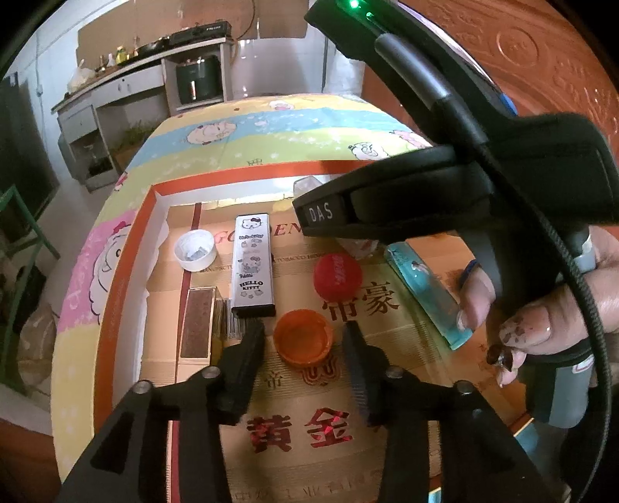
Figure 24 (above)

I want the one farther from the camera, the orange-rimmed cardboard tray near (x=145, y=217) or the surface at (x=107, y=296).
Depth comparison of the orange-rimmed cardboard tray near (x=145, y=217) and the surface at (x=107, y=296): the farther is the orange-rimmed cardboard tray near (x=145, y=217).

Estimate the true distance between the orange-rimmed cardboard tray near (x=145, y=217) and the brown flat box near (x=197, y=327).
The distance from the orange-rimmed cardboard tray near (x=145, y=217) to the brown flat box near (x=197, y=327) is 11.0 cm.

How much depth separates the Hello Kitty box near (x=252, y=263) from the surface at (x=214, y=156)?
Along the optical axis, the surface at (x=214, y=156) lies beyond the Hello Kitty box near (x=252, y=263) by 11.8 cm.

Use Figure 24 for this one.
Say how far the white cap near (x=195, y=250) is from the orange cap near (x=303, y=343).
Between the white cap near (x=195, y=250) and the orange cap near (x=303, y=343), the distance is 9.8 cm.

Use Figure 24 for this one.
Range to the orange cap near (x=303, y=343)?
Measured from the camera, the orange cap near (x=303, y=343) is 11.9 cm away.

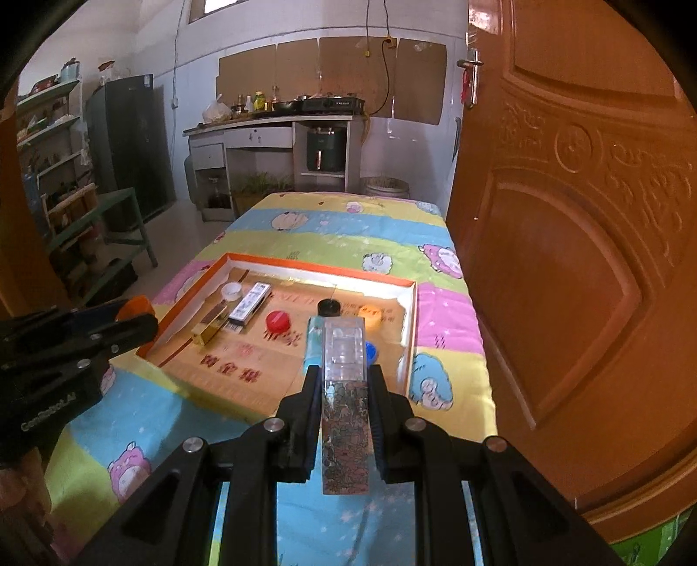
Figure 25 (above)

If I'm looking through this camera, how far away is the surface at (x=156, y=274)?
The camera sees the surface at (x=156, y=274) at a depth of 132.5 cm.

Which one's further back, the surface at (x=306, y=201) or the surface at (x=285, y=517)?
Given the surface at (x=306, y=201) and the surface at (x=285, y=517), the farther one from the lens is the surface at (x=306, y=201).

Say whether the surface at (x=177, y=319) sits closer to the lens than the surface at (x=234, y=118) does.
yes

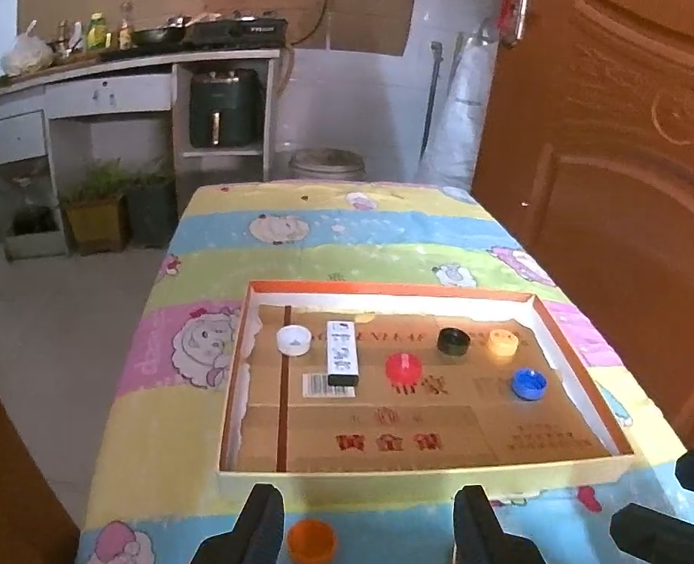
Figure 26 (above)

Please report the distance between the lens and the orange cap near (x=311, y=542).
Measured from the camera, the orange cap near (x=311, y=542) is 24.1 cm away.

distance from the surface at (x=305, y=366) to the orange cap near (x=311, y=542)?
The distance separating the surface at (x=305, y=366) and the orange cap near (x=311, y=542) is roughly 17.0 cm.

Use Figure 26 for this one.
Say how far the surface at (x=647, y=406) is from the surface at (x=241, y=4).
The distance from the surface at (x=647, y=406) to the surface at (x=241, y=4) is 201.4 cm.

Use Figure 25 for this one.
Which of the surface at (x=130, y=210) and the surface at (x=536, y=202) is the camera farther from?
When the surface at (x=130, y=210) and the surface at (x=536, y=202) are compared by camera distance, the farther is the surface at (x=130, y=210).

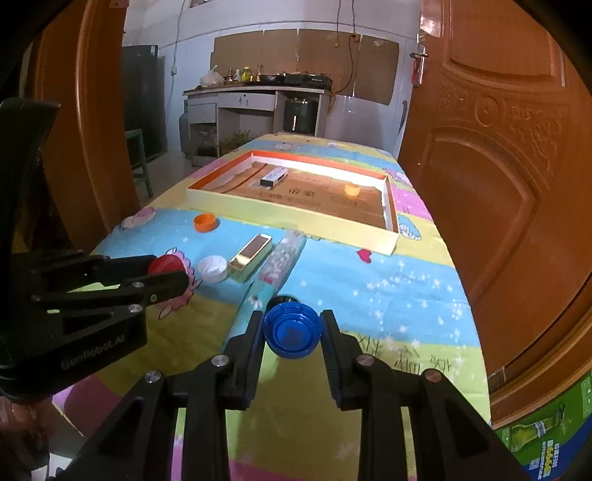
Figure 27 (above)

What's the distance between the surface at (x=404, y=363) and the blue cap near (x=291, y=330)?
Measured in 3D, the distance from the surface at (x=404, y=363) to the blue cap near (x=291, y=330) is 12.4 cm.

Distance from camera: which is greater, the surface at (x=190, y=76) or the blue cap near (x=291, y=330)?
Out of the surface at (x=190, y=76) and the blue cap near (x=291, y=330), the one further from the camera is the surface at (x=190, y=76).

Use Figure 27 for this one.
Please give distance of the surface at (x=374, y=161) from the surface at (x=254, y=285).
A straight line from the surface at (x=374, y=161) to the surface at (x=254, y=285) would be 56.9 cm long.

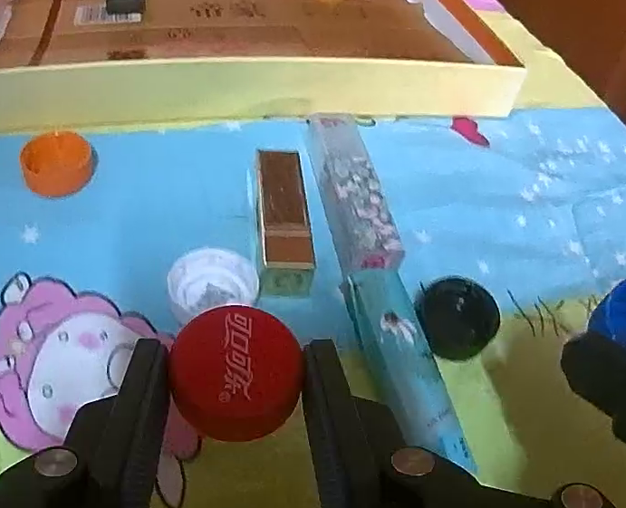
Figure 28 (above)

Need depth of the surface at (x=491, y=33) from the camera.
Along the camera's viewing axis, the surface at (x=491, y=33) is 30.9 cm out.

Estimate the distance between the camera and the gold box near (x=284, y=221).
The distance from the camera to the gold box near (x=284, y=221) is 20.2 cm.

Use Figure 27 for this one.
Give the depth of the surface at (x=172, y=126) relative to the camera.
Seen from the camera, the surface at (x=172, y=126) lies at a depth of 217.1 cm.

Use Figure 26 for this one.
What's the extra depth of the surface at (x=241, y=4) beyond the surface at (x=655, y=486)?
Behind the surface at (x=655, y=486), at a greater camera distance, sits the surface at (x=241, y=4), by 141.0 cm.

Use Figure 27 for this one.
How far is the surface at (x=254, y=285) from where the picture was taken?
Measured from the camera, the surface at (x=254, y=285) is 20.4 cm away.

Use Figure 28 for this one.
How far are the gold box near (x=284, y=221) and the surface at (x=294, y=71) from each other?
The actual distance between the gold box near (x=284, y=221) and the surface at (x=294, y=71) is close to 8.4 cm.

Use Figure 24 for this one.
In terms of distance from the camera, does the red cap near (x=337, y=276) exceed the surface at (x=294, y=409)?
yes

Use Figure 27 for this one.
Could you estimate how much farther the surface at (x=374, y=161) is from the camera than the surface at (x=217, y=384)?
The camera's distance to the surface at (x=374, y=161) is greater than its distance to the surface at (x=217, y=384) by 53.3 cm.

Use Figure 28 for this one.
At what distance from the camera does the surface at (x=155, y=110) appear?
Along the camera's viewing axis, the surface at (x=155, y=110) is 24.2 cm out.

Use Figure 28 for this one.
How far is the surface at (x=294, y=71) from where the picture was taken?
Looking through the camera, the surface at (x=294, y=71) is about 24.6 cm away.

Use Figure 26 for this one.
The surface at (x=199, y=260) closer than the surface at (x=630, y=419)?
no

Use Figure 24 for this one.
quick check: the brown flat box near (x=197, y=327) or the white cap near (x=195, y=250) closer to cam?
Measured from the camera, the closer of the brown flat box near (x=197, y=327) and the white cap near (x=195, y=250) is the brown flat box.

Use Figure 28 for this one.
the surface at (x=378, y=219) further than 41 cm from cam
no

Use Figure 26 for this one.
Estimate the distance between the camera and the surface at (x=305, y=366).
In camera coordinates, the surface at (x=305, y=366) has a depth of 39.1 cm.

